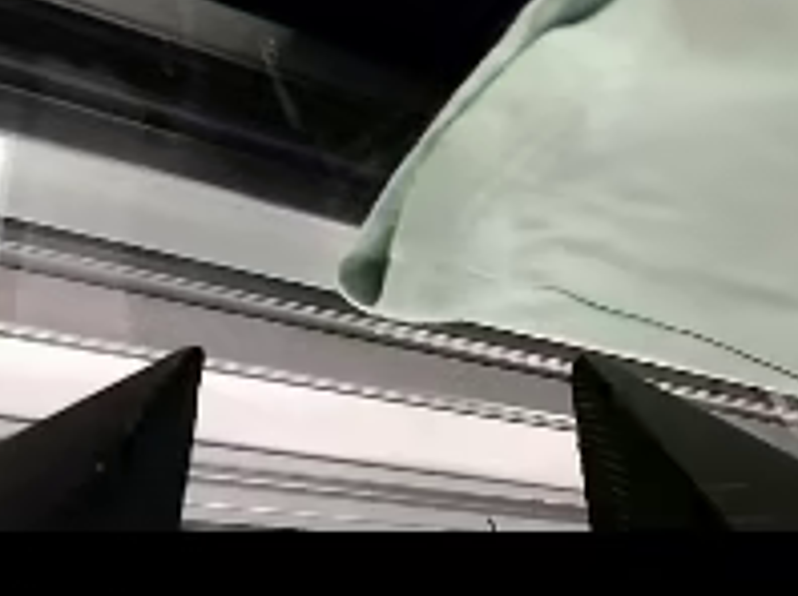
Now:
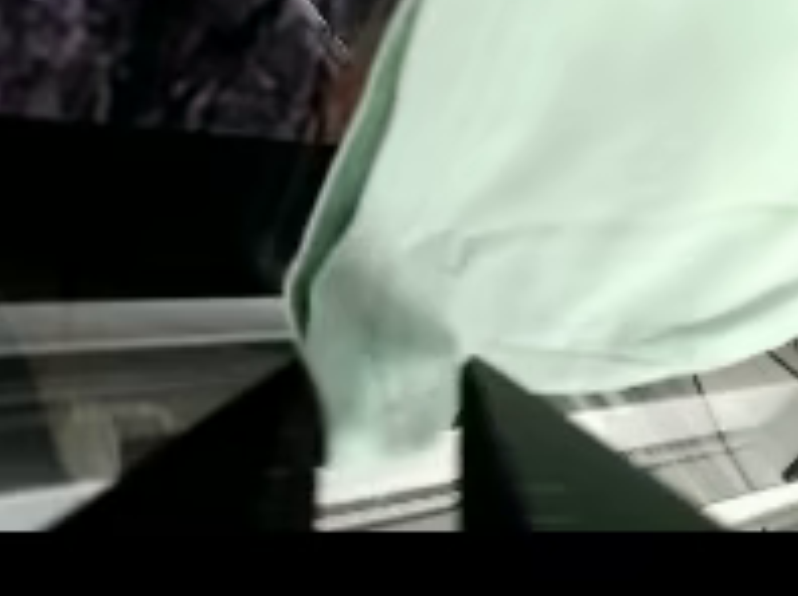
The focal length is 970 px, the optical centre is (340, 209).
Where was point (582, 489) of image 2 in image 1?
on the gripper
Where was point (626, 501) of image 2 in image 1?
on the gripper
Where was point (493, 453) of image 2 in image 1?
on the gripper
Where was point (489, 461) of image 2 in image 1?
on the gripper
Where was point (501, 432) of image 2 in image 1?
on the gripper
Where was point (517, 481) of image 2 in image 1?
on the gripper
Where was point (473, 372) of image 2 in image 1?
on the gripper
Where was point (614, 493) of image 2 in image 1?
on the gripper
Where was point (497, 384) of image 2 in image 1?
on the gripper
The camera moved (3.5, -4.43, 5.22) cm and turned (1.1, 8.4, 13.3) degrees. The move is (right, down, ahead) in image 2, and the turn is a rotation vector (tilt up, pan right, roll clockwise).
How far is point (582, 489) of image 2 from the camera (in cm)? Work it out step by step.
Match in image 1: it moves with the camera, so can't triangulate
Estimated depth ~ 11.5 cm
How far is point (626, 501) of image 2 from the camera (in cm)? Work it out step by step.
Match in image 1: it moves with the camera, so can't triangulate
Estimated depth ~ 11.1 cm
